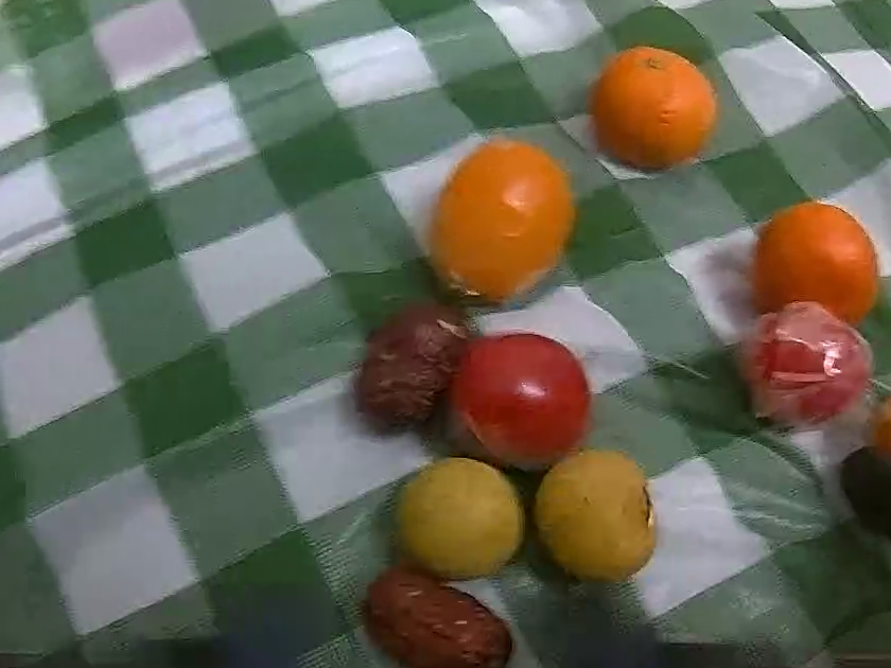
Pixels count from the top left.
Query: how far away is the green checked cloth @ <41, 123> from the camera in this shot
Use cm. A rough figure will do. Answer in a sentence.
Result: The z-distance from the camera to the green checked cloth @ <41, 123> is 23 cm.
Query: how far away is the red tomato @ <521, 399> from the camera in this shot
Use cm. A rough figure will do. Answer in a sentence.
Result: The z-distance from the camera to the red tomato @ <521, 399> is 17 cm.
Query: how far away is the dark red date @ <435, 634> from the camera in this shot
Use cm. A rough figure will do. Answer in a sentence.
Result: The z-distance from the camera to the dark red date @ <435, 634> is 15 cm.
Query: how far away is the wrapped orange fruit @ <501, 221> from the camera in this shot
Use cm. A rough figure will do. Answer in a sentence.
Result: The z-distance from the camera to the wrapped orange fruit @ <501, 221> is 18 cm.
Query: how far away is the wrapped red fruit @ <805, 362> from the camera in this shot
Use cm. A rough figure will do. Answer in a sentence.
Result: The z-distance from the camera to the wrapped red fruit @ <805, 362> is 17 cm.
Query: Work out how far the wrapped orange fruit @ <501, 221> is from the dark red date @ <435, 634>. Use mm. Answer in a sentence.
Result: The estimated distance from the dark red date @ <435, 634> to the wrapped orange fruit @ <501, 221> is 95 mm.
